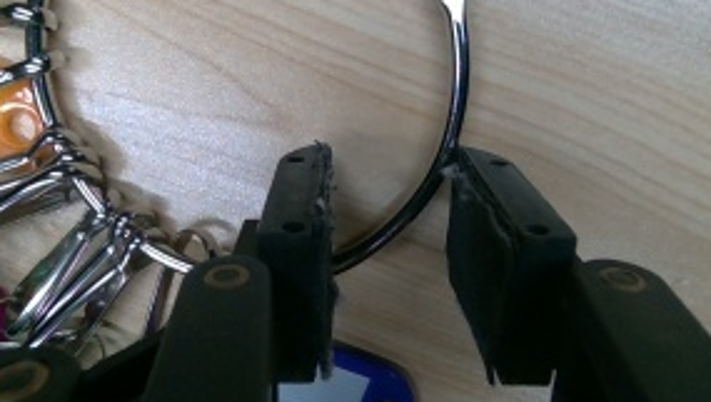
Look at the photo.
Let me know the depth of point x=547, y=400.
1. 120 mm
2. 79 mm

1

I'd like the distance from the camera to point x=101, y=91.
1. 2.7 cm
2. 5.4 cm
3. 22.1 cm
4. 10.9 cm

4

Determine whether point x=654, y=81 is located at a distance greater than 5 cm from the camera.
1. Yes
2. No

1

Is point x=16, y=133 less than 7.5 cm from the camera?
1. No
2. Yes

1

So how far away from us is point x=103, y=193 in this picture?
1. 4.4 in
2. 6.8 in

1

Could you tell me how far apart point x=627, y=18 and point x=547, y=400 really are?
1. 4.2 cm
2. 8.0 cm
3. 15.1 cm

2

